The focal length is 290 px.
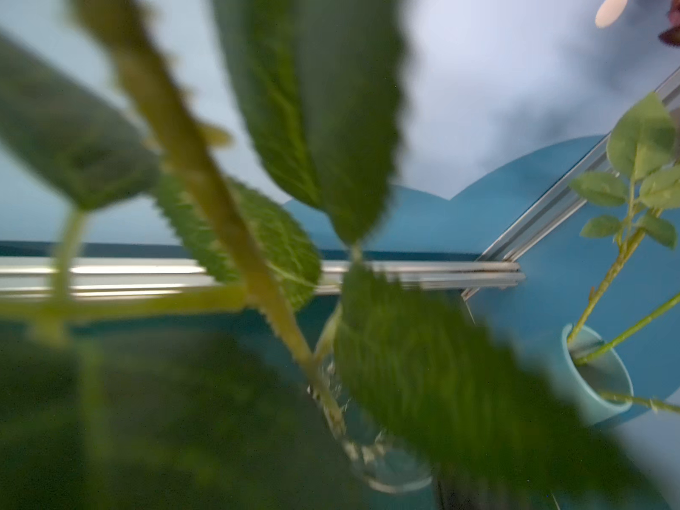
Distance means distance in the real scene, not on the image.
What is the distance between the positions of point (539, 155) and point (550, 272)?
0.613ft

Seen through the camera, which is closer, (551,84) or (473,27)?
(473,27)

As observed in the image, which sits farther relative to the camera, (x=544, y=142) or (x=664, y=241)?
(x=544, y=142)

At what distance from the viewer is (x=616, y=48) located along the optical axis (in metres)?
0.239

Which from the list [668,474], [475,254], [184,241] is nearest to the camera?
[184,241]

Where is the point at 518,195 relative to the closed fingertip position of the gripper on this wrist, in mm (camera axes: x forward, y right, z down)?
(287, 246, -126)

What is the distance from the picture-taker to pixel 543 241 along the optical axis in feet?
1.415

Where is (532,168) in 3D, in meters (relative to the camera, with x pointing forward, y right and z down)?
(0.344, 0.248, -0.104)

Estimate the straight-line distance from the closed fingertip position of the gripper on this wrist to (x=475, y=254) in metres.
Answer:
0.463

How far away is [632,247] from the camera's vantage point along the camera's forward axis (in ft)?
0.714

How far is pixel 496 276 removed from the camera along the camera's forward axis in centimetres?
45.7

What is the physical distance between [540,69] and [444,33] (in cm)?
11.0

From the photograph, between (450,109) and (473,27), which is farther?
(450,109)

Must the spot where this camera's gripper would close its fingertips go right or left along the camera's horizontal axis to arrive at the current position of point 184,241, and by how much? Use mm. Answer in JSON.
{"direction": "left", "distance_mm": 50}

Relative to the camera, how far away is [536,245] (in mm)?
443

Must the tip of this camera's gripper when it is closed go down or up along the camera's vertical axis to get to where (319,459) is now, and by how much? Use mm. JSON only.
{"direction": "up", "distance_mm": 18}

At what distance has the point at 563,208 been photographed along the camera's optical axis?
0.391 metres

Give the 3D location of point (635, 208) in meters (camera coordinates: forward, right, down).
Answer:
(0.208, 0.236, -0.034)

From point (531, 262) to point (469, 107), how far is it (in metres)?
0.310

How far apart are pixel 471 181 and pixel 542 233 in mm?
191

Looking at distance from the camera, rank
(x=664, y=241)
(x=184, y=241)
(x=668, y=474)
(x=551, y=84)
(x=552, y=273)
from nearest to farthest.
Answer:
(x=184, y=241) < (x=664, y=241) < (x=551, y=84) < (x=668, y=474) < (x=552, y=273)

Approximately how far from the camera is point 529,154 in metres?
0.323

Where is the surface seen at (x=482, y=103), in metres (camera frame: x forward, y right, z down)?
(0.258, 0.137, -0.135)

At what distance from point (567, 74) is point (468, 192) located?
14.4 cm

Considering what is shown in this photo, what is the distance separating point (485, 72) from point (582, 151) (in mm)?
210

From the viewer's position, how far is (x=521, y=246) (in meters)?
0.454

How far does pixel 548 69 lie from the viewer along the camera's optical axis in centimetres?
24.3
